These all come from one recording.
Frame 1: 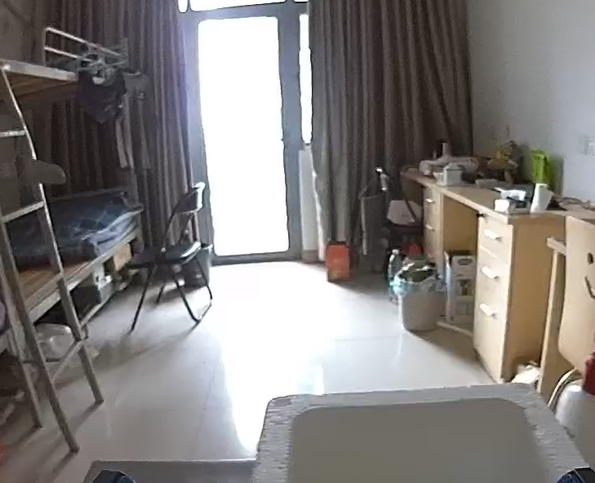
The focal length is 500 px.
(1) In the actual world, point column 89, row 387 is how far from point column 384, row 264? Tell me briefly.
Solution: 2.02 meters or so.
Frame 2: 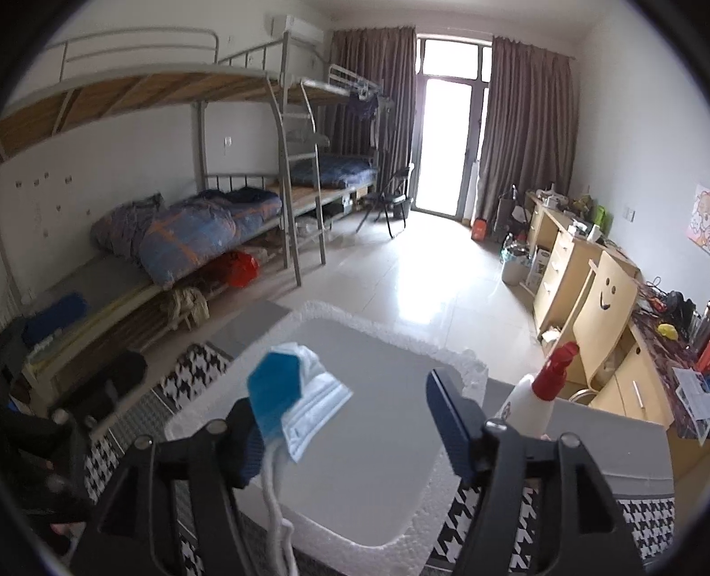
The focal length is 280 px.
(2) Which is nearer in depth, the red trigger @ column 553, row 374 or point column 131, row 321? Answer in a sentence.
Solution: The red trigger @ column 553, row 374 is nearer the lens.
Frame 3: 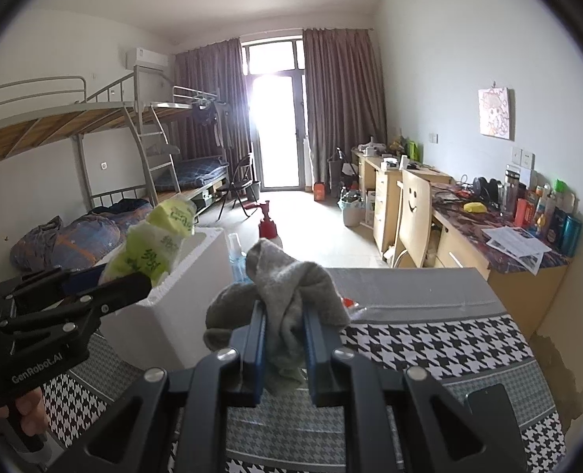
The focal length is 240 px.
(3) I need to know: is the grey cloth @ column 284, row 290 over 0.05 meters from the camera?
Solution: yes
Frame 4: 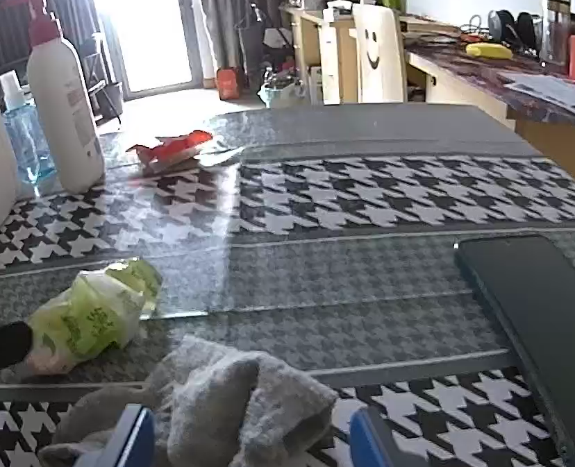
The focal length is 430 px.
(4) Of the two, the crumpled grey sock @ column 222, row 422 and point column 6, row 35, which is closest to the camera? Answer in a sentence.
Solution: It's the crumpled grey sock @ column 222, row 422.
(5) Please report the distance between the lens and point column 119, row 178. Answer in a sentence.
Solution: It's about 0.37 meters away.
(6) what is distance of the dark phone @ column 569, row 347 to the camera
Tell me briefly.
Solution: Approximately 0.17 meters.
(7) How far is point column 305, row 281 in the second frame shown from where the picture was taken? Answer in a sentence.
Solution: It's 1.97 meters away.
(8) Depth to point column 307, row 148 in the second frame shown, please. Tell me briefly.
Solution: 1.77 meters or so.
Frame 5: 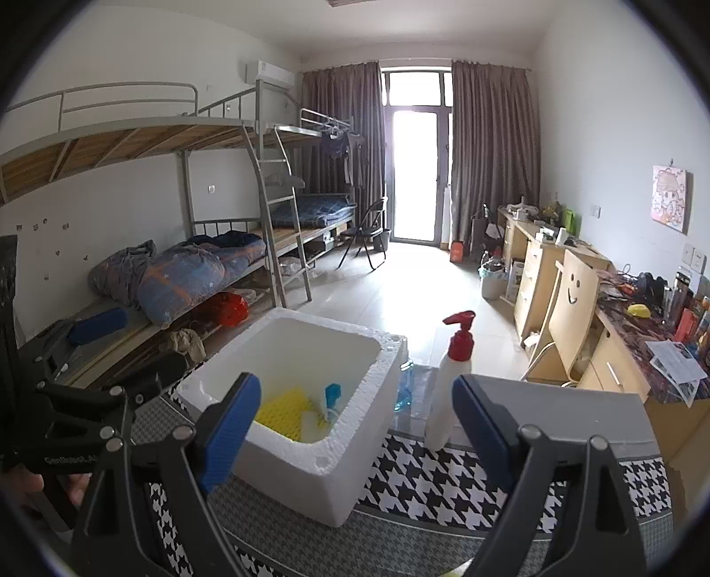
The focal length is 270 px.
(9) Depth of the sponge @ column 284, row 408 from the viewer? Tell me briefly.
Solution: 0.31 meters or so.
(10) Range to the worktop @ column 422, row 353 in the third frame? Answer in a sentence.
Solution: I'd estimate 0.29 meters.
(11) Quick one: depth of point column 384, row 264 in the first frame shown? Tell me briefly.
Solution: Around 3.30 meters.
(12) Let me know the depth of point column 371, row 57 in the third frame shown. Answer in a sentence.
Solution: I'd say 2.72 meters.
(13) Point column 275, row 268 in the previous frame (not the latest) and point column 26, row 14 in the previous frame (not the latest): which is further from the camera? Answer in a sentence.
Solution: Point column 26, row 14 in the previous frame (not the latest) is the more distant one.
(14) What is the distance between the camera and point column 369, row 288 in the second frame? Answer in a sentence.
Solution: I'd say 1.95 meters.
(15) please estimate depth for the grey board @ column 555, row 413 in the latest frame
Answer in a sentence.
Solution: Its depth is about 0.33 meters.
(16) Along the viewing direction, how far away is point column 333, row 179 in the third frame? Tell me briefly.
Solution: About 3.18 meters.
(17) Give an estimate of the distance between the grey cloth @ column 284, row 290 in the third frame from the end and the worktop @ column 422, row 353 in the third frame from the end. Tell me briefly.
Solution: About 0.30 meters, straight-line.
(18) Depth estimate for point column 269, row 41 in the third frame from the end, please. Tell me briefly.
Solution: Approximately 2.85 meters.
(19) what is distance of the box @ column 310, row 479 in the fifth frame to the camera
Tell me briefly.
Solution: Roughly 0.15 meters from the viewpoint.
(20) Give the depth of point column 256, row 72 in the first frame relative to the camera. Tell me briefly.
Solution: 3.66 meters or so.
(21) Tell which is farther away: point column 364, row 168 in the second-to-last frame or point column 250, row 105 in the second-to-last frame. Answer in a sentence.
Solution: Point column 250, row 105 in the second-to-last frame is deeper.
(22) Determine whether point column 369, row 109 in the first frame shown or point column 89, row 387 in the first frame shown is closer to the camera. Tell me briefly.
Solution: Closer: point column 89, row 387 in the first frame shown
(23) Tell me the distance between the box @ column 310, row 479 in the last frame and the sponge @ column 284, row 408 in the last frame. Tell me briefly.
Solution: Roughly 0.17 meters in a straight line.
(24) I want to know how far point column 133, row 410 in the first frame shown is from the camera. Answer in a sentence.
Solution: I'd estimate 1.91 meters.
